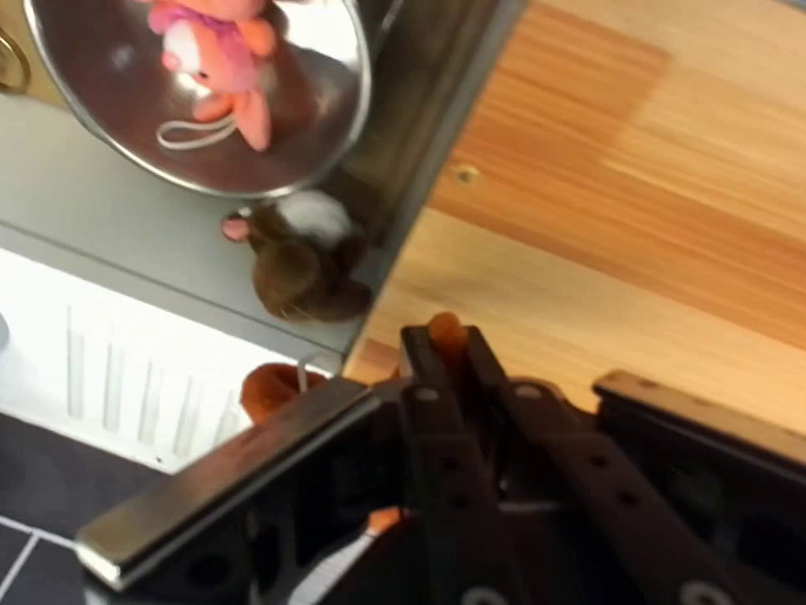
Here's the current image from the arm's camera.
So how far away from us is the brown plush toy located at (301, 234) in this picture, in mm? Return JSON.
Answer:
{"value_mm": 233}
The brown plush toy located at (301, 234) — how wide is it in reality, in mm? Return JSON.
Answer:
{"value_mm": 46}
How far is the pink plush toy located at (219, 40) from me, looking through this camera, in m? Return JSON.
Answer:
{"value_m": 0.220}
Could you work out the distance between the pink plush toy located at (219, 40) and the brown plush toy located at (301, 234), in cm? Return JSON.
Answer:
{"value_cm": 7.4}
